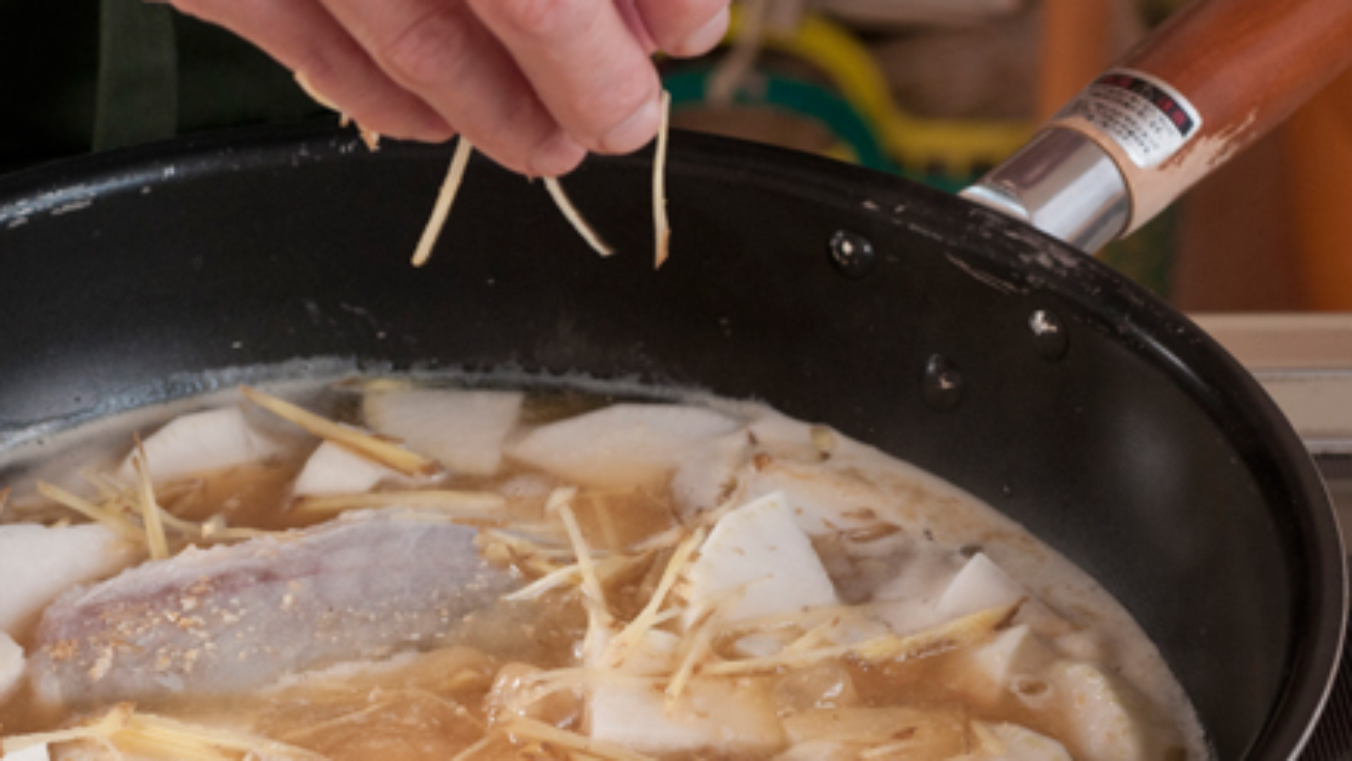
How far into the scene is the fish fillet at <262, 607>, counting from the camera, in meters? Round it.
Looks like 0.43 meters.

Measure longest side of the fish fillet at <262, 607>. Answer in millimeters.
My estimate is 75 millimeters.

